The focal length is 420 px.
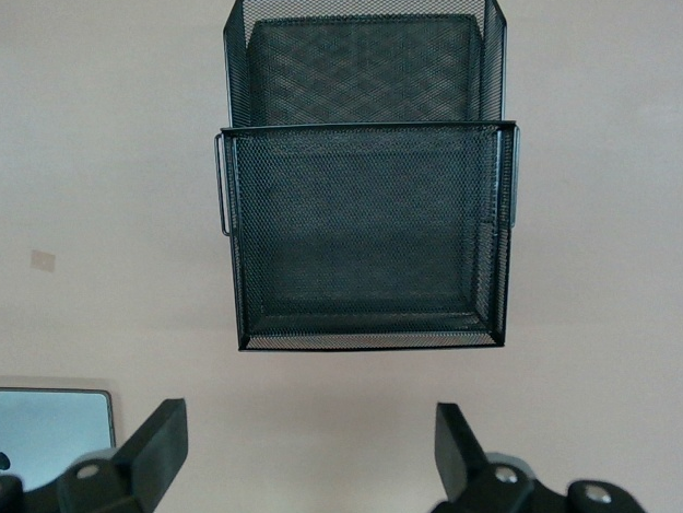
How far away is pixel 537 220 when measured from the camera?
520mm

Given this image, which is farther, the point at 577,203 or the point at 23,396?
the point at 23,396

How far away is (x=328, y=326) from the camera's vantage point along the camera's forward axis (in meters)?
0.431

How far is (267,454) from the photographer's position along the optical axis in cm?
58.4

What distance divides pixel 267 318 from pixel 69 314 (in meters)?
0.288

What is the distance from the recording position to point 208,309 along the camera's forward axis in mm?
546

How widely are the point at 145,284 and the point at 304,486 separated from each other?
1.156ft

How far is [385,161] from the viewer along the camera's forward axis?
0.504 meters

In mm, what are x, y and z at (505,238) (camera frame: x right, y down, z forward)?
(149, -16, 382)

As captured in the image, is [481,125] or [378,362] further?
[378,362]

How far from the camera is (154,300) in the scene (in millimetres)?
545

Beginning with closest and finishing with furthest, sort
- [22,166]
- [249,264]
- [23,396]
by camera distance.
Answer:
[249,264], [22,166], [23,396]

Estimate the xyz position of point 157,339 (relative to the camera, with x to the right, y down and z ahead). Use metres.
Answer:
(-0.242, 0.109, 0.555)

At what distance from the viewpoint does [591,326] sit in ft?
1.782

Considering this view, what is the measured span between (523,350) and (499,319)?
0.195 m

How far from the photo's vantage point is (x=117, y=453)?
0.116 meters

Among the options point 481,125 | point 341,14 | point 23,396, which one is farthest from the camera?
point 23,396

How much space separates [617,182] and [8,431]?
0.865 m

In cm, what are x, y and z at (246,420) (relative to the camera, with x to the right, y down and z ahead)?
(-13.0, 22.4, 57.5)

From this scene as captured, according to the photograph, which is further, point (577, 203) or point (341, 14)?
point (577, 203)

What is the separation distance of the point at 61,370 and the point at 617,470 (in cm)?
77.5

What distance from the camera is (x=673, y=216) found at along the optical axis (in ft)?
1.690

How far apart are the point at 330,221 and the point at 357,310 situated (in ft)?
0.388
